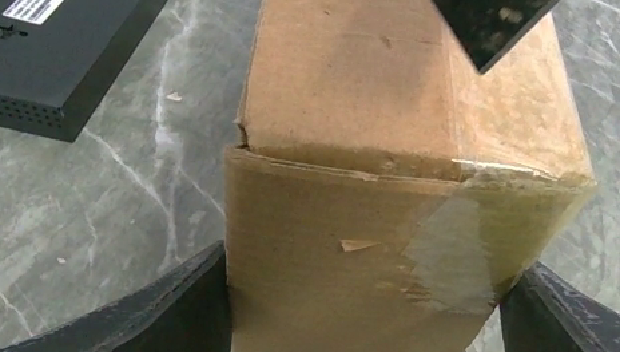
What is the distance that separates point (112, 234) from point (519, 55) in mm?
232

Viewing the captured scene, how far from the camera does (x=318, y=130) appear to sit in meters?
0.092

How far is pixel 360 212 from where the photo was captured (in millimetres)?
98

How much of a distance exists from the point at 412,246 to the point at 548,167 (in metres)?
0.029

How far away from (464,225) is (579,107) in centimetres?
33.0

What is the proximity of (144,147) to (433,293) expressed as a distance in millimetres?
237

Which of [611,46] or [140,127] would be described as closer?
[140,127]

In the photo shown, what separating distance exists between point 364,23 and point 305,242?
0.138ft

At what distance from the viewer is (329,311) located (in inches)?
5.11

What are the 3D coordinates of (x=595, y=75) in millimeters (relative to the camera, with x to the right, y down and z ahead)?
(213, -75, 405)

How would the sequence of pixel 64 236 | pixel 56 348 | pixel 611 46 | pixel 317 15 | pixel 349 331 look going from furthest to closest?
pixel 611 46 > pixel 64 236 > pixel 349 331 > pixel 317 15 > pixel 56 348

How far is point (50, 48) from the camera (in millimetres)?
330

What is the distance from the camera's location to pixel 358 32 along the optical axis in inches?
4.16

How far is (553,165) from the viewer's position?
0.298 feet

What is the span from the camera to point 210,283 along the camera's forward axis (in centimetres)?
12.0

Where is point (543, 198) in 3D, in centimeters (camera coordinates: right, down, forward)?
(3.9, 0.4, 9.2)

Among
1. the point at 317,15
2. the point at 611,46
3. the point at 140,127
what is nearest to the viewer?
the point at 317,15

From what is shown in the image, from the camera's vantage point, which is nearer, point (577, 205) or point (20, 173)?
point (577, 205)

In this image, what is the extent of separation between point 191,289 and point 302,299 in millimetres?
26

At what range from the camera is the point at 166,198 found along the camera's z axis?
0.306 meters

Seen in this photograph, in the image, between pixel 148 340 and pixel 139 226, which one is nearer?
pixel 148 340

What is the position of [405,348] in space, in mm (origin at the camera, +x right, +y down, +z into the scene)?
(24, 44, 144)

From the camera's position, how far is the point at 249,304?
0.131 metres
